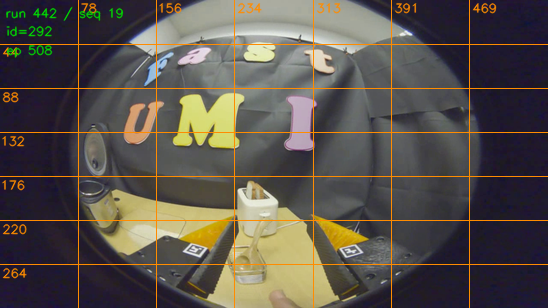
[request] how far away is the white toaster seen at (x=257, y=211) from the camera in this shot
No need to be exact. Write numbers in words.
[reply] Forty-two centimetres
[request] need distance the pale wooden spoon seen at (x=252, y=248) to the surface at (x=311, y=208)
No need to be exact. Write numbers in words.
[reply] Fifty centimetres
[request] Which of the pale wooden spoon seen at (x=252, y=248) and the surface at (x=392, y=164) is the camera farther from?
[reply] The surface at (x=392, y=164)
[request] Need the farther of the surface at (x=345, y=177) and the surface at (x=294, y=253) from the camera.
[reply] The surface at (x=345, y=177)
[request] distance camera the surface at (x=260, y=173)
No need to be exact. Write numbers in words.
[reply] Sixty-five centimetres
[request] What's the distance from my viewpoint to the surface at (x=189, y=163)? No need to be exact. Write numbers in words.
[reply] Sixty centimetres
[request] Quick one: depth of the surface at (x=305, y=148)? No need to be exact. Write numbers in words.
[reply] Sixty-five centimetres
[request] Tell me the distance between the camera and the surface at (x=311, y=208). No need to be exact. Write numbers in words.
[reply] Seventy centimetres
